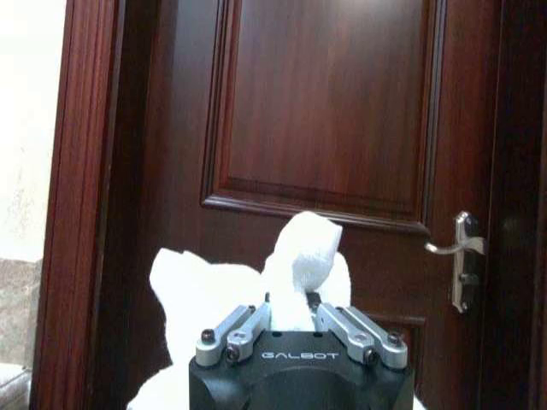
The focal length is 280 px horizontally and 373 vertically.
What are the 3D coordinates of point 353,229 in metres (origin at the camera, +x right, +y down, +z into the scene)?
(0.143, 0.034, 0.531)

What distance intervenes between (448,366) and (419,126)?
34.9 cm

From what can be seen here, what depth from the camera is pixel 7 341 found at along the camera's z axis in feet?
1.310

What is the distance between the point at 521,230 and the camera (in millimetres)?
484

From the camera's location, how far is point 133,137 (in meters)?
0.470

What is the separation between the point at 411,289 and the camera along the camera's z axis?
1.734ft

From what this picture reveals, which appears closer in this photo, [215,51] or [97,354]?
[97,354]

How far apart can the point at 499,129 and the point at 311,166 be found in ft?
1.207

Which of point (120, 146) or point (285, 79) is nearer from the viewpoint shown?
point (120, 146)

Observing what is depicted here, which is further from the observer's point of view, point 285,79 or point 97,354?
point 285,79

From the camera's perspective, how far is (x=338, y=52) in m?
0.544

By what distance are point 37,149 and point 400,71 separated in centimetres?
64.1

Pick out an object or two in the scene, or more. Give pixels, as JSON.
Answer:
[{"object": "towel", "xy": [299, 256]}]

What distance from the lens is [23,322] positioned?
401 millimetres

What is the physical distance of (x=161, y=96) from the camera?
51.9cm

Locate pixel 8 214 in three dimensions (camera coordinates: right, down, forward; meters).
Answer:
(-0.414, 0.011, 0.423)

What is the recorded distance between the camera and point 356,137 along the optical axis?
539 millimetres

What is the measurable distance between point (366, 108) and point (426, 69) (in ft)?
0.442
